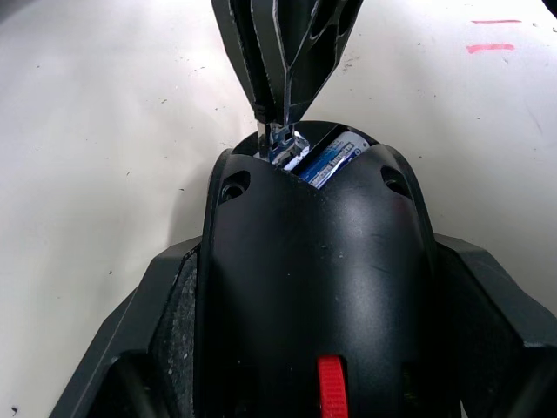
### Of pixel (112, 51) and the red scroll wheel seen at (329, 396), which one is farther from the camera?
pixel (112, 51)

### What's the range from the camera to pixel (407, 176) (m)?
0.094 m

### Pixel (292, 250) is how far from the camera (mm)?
78 mm

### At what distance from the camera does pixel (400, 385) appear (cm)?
6.7 cm

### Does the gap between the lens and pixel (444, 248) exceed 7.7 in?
no

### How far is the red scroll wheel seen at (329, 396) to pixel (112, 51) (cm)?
18.0 cm

